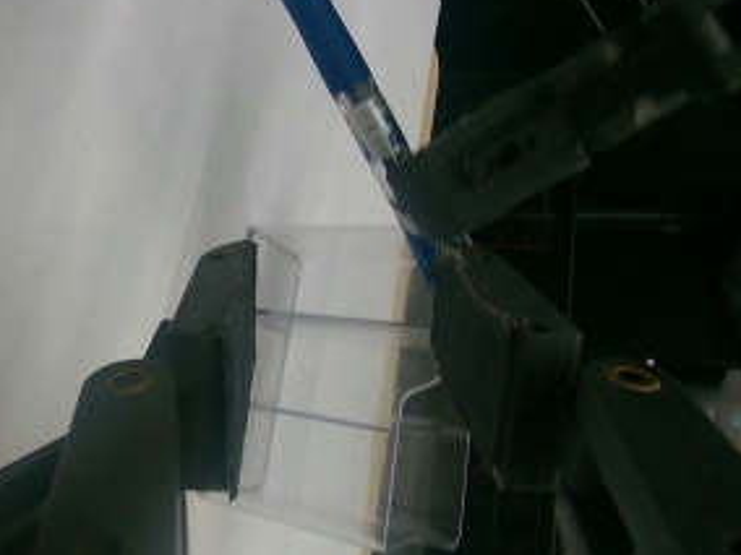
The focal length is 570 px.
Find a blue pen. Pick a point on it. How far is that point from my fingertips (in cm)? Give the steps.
Where the fingertips would meet: at (338, 287), depth ≈ 11.2 cm
Blue pen: at (337, 61), depth ≈ 14.3 cm
Forward = object depth - fingertip depth = 14.3 - 11.2 = 3.1 cm
Right of the fingertips ≈ 0.2 cm
Down from the fingertips ≈ -5.5 cm
Straight-line distance = √(forward² + right² + down²) = √(3.1² + 0.2² + (-5.5)²) = 6.3 cm
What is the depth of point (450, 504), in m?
0.245
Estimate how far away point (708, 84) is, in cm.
9.6
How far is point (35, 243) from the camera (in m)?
0.172
